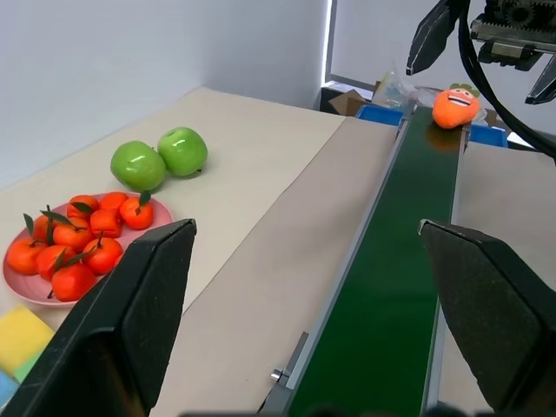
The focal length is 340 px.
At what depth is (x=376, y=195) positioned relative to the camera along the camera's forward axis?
445 millimetres

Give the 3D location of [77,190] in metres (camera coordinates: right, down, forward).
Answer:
(-0.318, -0.031, 0.541)

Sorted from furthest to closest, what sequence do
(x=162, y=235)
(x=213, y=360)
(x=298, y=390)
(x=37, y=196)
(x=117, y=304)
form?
(x=37, y=196), (x=213, y=360), (x=298, y=390), (x=162, y=235), (x=117, y=304)

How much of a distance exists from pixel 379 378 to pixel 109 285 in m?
0.23

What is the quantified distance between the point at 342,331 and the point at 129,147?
0.40m

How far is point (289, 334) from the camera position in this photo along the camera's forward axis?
343mm

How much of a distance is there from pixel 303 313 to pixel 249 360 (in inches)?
2.96

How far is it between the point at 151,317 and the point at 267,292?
32.7cm

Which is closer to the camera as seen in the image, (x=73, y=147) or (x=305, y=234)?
(x=305, y=234)

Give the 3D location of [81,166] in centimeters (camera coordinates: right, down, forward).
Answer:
(-34.7, -7.7, 60.1)

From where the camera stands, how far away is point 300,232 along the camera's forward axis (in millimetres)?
465

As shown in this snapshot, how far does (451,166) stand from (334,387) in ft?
1.24

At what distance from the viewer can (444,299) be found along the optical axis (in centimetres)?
9.1

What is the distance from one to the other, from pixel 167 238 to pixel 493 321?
74 mm

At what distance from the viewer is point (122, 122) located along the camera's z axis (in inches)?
26.92

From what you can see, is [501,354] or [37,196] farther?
[37,196]

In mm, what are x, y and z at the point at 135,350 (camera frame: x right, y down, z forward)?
(-26, 26, 62)

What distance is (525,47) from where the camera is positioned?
202mm

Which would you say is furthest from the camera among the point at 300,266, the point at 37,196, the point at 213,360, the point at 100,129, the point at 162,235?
the point at 100,129

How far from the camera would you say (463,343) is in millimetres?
82

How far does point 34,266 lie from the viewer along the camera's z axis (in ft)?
1.25

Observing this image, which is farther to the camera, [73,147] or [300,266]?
[73,147]

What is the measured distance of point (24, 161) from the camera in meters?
0.54
